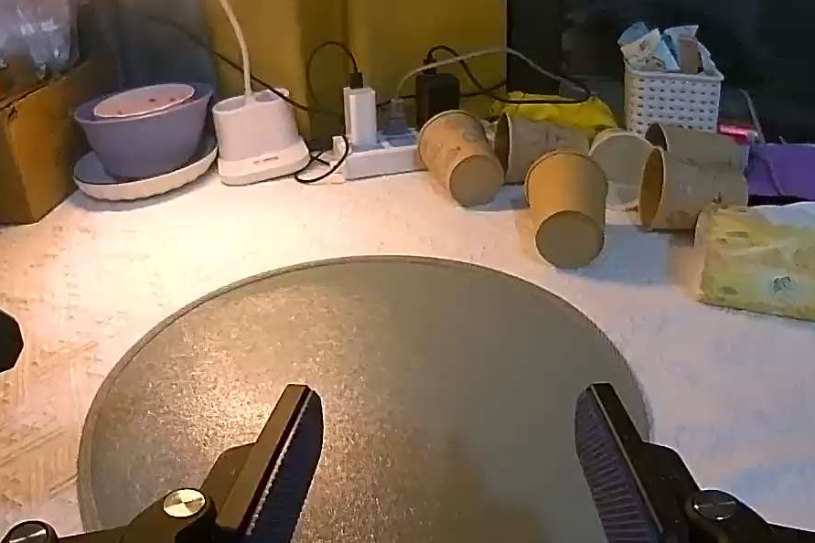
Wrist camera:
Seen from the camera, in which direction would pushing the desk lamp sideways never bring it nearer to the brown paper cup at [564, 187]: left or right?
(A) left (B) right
A

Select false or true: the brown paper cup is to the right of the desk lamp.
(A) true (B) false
A

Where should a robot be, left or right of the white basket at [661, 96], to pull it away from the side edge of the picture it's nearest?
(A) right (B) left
B

